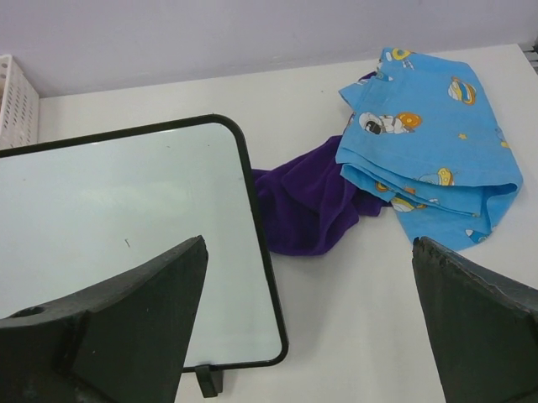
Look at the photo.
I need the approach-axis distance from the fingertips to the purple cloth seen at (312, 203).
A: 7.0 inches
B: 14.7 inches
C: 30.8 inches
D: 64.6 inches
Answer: A
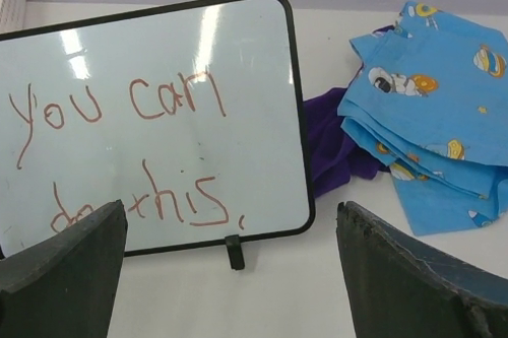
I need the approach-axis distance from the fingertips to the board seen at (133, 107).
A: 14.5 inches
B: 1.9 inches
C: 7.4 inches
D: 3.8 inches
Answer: C
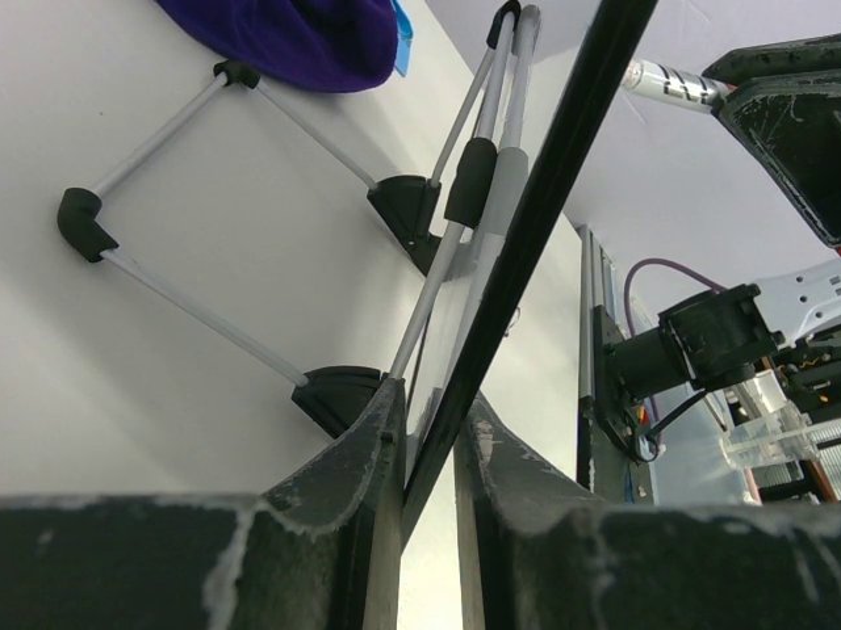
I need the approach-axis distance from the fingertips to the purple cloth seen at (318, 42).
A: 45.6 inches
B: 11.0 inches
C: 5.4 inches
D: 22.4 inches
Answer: B
